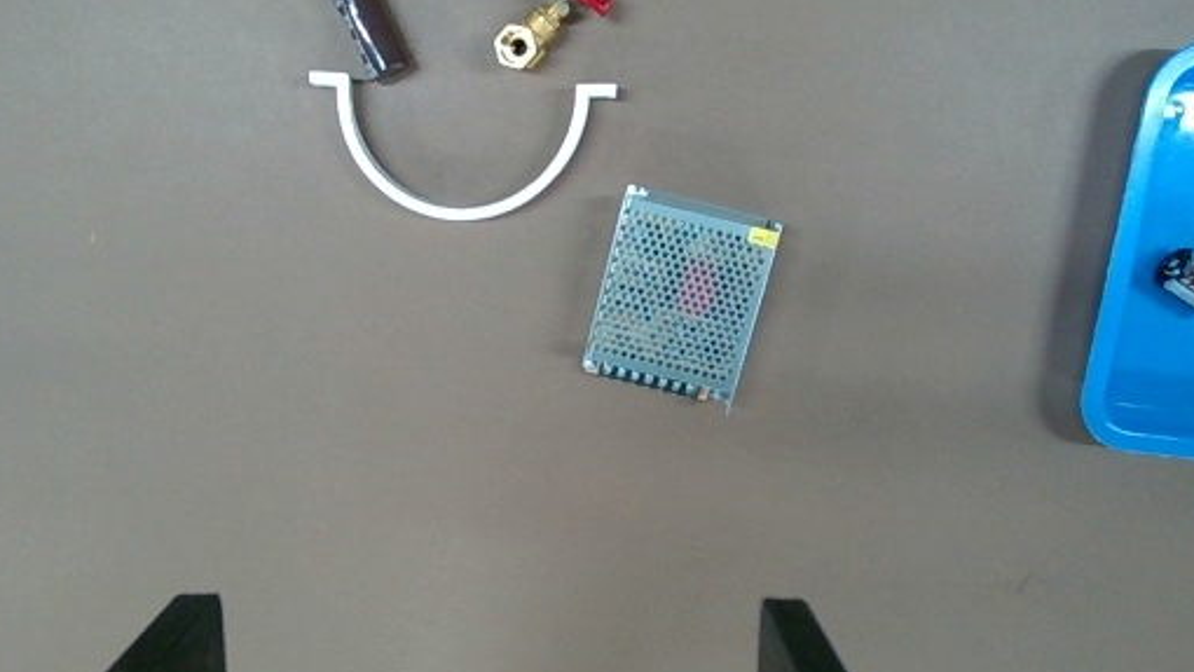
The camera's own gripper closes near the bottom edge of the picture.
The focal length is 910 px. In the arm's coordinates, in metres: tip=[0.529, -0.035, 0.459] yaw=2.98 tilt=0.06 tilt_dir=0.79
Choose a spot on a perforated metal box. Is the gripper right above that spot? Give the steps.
Perforated metal box: pixel (689, 261)
Going straight down, the gripper lands at: (559, 300)
Gap right in the picture ≈ 0.084 m
Gap up in the picture ≈ 0.029 m
Picture right, in the arm's axes = (cos(yaw), sin(yaw)) = (cos(2.98), sin(2.98)) = (-0.987, 0.161)
Picture up, in the arm's axes = (-sin(yaw), cos(yaw)) = (-0.161, -0.987)
Move = gap right × picture right + gap up × picture up = 0.084 × (-0.987, 0.161) + 0.029 × (-0.161, -0.987) = (-0.088, -0.015) m
Goal = tip + move = (0.529, -0.035) + (-0.088, -0.015) = (0.441, -0.050) m
Length of the move = √((-0.088)² + (-0.015)²) = 0.089 m
Lined up (within 0.02 m)? 0.089 ≥ 0.02, so no
